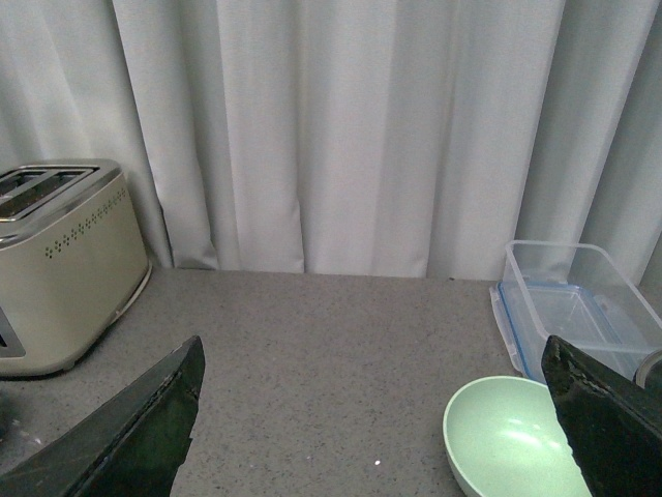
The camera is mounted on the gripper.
Q: what correction lines the end effector up with the green bowl near (512, 439)? horizontal and vertical
Answer in cm. No need to be exact. Spell it out.
A: right: sixteen centimetres, down: twenty-eight centimetres
Q: how much further forward from the jaw tips to the green bowl near (512, 439)
Answer in cm. No need to be exact. Spell it out.
A: seventeen centimetres
